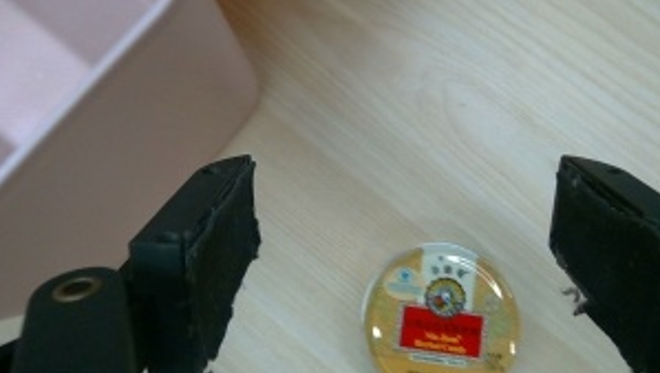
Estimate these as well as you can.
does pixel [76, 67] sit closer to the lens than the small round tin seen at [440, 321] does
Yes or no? no
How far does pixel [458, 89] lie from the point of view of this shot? 25.0 cm
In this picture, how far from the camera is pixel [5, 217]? 13.6 cm
